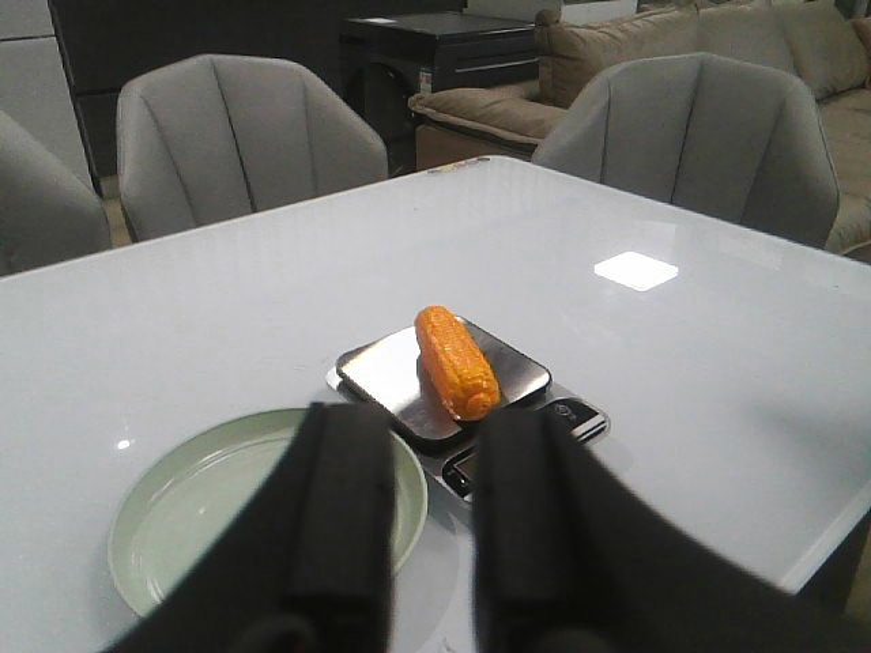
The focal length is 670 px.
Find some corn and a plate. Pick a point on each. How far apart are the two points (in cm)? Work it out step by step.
Corn: at (460, 373), depth: about 47.4 cm
Plate: at (180, 506), depth: about 45.1 cm
Offset across the image: about 20.8 cm
Depth offset = 47.4 - 45.1 = 2.3 cm
Straight-line distance = sqrt(offset across the image^2 + depth offset^2) = sqrt(20.8^2 + 2.3^2) = 20.9 cm
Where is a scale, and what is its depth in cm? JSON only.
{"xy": [383, 373], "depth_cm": 54.2}
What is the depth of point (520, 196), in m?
1.021
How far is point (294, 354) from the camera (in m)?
0.638
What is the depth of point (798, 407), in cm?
56.3
